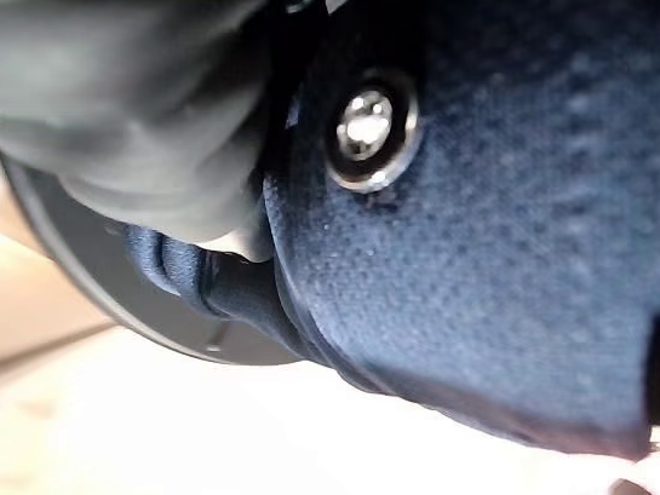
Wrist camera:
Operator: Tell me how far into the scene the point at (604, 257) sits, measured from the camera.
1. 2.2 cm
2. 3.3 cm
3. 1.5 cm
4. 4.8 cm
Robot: 4.
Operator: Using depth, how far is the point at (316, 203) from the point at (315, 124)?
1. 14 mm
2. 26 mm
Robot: 1.
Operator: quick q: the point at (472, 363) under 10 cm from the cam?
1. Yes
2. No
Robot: 1.
